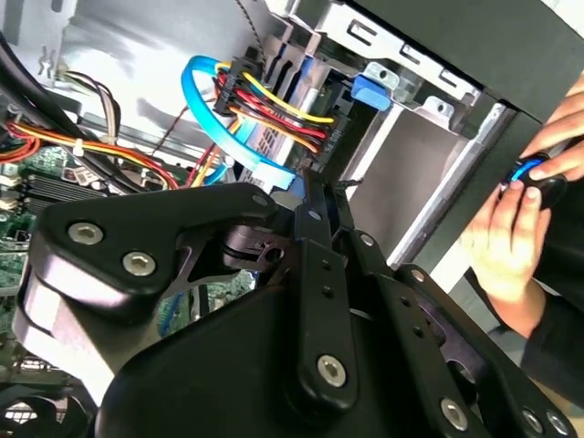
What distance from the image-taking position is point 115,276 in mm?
65

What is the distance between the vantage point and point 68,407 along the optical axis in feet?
1.07

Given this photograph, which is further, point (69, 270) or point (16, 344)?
point (16, 344)

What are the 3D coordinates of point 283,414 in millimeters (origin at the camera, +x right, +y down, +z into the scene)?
(-1, 33, 60)

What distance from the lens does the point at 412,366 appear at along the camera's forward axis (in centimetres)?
7.2

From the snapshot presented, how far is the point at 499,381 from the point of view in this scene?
0.280 feet

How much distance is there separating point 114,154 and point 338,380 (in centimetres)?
18.7

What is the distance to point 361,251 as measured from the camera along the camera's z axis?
11.7 centimetres

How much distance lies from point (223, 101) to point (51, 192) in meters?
0.21

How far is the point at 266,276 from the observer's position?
0.11 metres

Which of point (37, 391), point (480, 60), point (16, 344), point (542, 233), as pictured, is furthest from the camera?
point (542, 233)

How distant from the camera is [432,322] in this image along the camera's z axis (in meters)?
0.11

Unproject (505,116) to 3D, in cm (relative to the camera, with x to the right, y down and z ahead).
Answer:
(10.1, -4.7, 16.8)

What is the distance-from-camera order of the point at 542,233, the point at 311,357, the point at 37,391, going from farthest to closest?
the point at 542,233 → the point at 37,391 → the point at 311,357

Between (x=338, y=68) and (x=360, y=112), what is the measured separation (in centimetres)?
2.2

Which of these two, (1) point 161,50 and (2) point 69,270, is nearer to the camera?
(2) point 69,270

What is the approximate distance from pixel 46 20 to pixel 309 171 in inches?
6.74

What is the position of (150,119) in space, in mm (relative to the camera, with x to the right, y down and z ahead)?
(-114, -79, 292)

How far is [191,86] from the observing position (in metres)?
0.15

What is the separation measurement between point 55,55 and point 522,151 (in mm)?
256

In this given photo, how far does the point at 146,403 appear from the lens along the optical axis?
5.2cm

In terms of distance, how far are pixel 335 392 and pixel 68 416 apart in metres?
0.36

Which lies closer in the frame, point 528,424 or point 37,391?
point 528,424
